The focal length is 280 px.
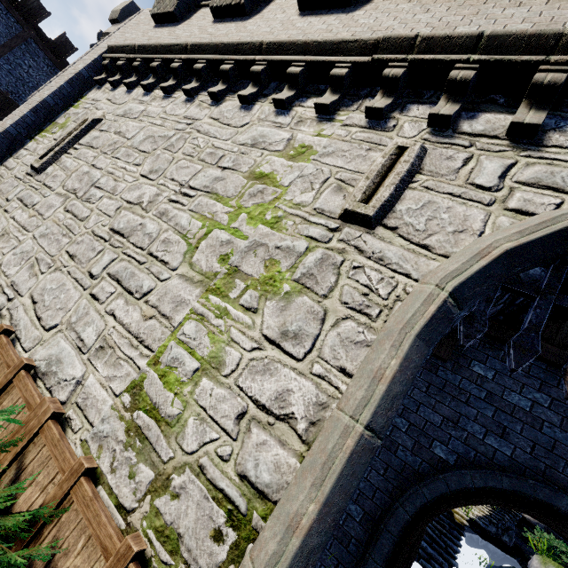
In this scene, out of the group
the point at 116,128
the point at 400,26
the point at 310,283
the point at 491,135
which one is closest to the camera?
the point at 310,283

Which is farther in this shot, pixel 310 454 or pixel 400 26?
pixel 400 26

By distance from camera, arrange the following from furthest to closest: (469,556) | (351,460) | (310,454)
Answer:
(469,556) → (310,454) → (351,460)

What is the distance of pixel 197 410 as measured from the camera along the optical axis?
123 inches

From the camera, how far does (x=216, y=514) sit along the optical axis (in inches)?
102

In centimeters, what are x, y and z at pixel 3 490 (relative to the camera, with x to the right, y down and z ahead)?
(-244, 180, 248)

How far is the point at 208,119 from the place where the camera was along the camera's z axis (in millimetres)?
6297

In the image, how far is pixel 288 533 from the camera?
86.7 inches

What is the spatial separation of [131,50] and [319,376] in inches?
452

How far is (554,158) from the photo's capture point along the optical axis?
3.34 meters

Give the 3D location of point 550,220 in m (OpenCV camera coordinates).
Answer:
(2.60, -0.62, 2.77)

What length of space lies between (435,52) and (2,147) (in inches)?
469

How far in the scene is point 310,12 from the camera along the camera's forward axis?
623cm

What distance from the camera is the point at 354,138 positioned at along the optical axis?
4539 mm

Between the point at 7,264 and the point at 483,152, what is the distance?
8595mm

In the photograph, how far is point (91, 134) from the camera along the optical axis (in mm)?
7785

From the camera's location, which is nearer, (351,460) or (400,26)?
(351,460)

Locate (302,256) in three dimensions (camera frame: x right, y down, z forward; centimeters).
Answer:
(24, -35, 371)

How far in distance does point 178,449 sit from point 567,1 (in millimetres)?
7520

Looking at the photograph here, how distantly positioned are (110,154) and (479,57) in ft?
24.6

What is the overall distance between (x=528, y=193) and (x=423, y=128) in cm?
176

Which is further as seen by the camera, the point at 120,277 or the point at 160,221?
the point at 160,221

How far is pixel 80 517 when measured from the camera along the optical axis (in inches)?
110
